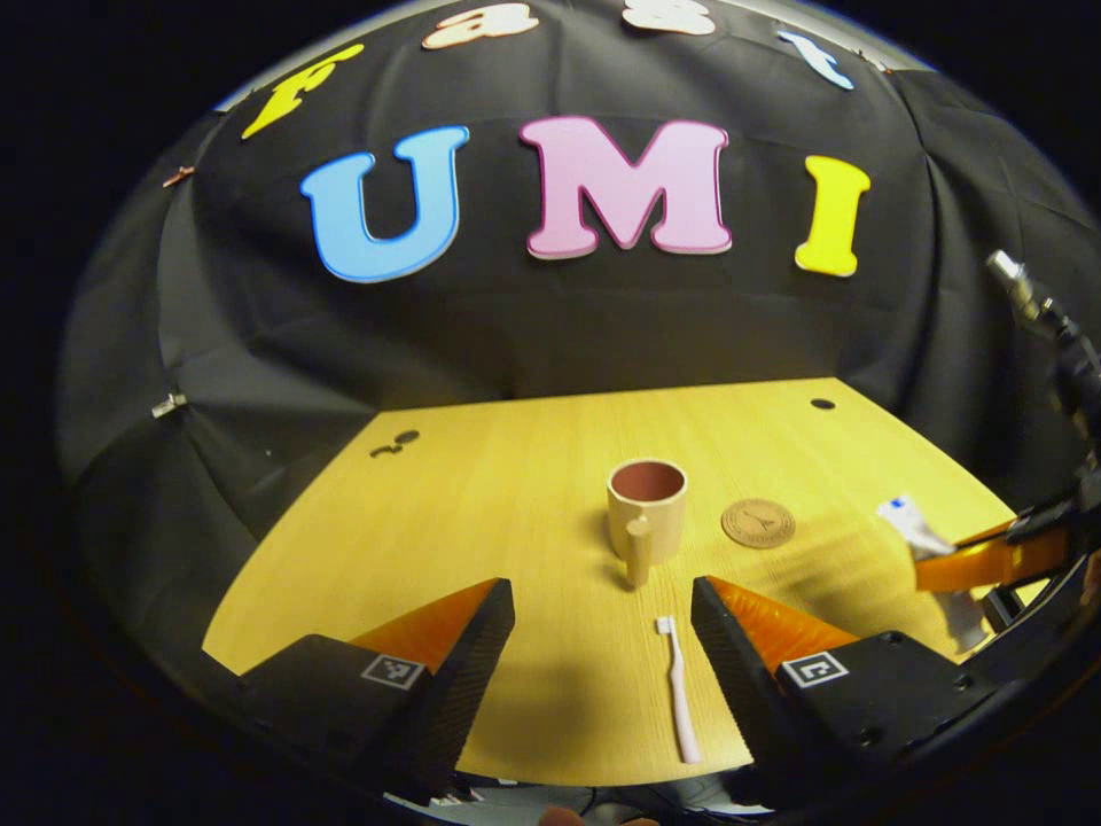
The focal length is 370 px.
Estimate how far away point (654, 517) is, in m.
0.32
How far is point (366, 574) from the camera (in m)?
0.33
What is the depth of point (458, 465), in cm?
54.3
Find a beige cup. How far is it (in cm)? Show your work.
Location: (646, 480)
Opposite edges: (608, 522), (682, 522)
Apparent size = 682 - 608 = 74 px
Physical size ≈ 7.2 cm
Depth = focal length · physical size / apparent size = 370 · 7.2 / 74 = 36.0 cm
